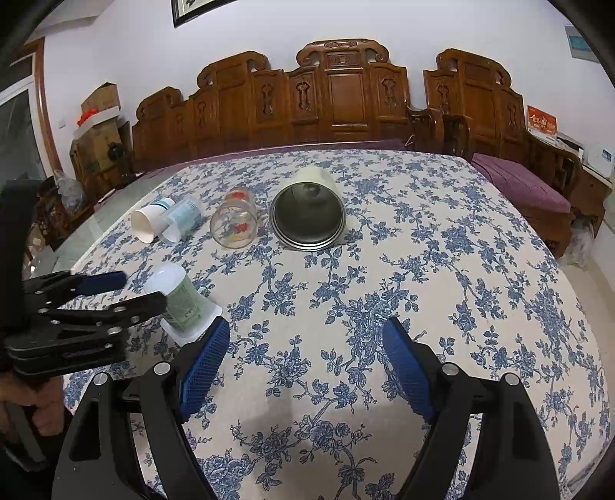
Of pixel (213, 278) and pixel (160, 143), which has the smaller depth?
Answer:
Pixel (213, 278).
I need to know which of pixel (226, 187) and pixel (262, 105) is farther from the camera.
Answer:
Pixel (262, 105).
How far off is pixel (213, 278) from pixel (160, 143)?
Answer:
1.791 metres.
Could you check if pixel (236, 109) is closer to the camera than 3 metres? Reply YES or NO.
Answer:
YES.
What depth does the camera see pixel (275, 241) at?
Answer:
0.325 metres.
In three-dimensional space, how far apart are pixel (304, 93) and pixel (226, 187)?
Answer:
0.982 metres.
